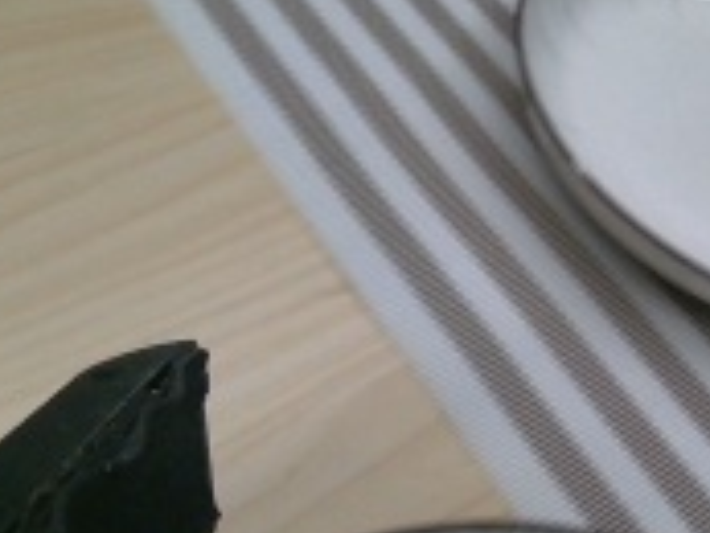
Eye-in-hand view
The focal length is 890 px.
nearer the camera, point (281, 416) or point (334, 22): Point (281, 416)
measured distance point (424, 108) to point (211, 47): 6.9 cm
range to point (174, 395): 8.8 cm
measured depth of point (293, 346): 23.0 cm
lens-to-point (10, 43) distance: 28.3 cm
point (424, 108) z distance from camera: 29.1 cm
